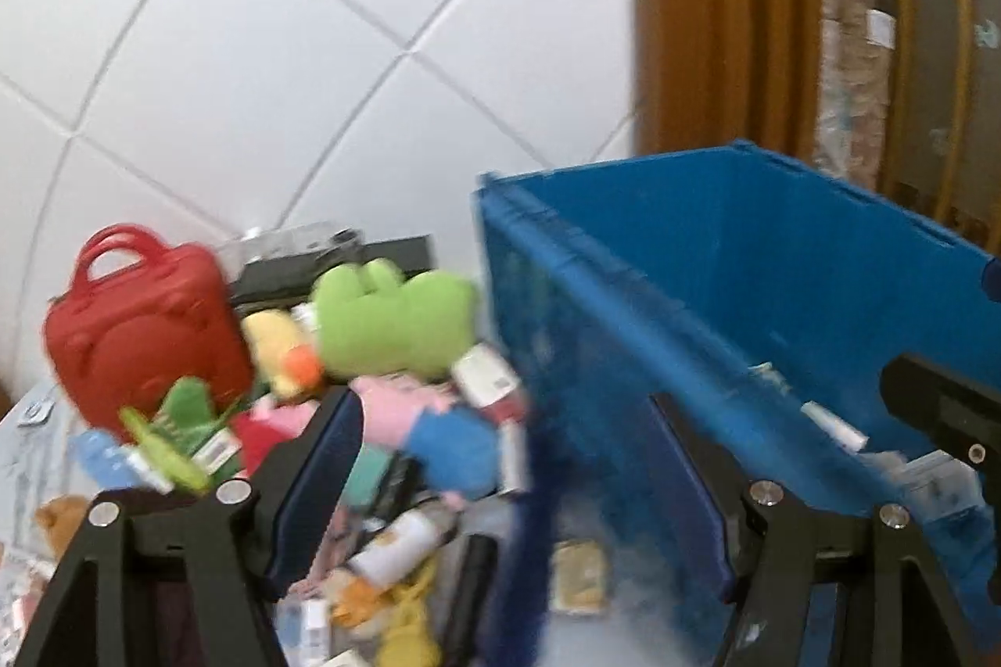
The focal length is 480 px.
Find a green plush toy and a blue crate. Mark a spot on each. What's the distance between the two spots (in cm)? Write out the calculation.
Green plush toy: pixel (382, 322), depth ≈ 52.2 cm
Blue crate: pixel (582, 304), depth ≈ 32.6 cm
Gap across the image ≈ 18.9 cm
Depth gap = 52.2 - 32.6 = 19.6 cm
Total distance = sqrt(gap across the image^2 + depth gap^2) = sqrt(18.9^2 + 19.6^2) = 27.2 cm
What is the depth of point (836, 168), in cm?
106.1
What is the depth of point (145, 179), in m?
0.650
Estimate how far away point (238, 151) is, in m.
0.705
